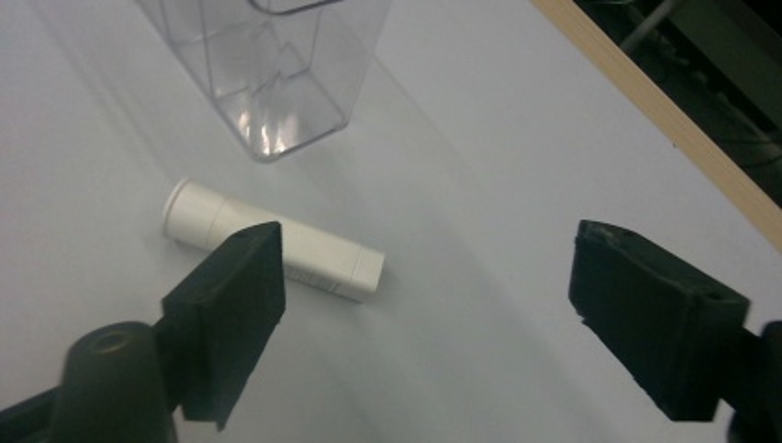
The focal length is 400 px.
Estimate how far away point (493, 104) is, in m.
0.269
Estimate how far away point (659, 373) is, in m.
0.070
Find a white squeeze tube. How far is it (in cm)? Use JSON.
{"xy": [329, 263], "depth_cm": 16.4}
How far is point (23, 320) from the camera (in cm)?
14.3
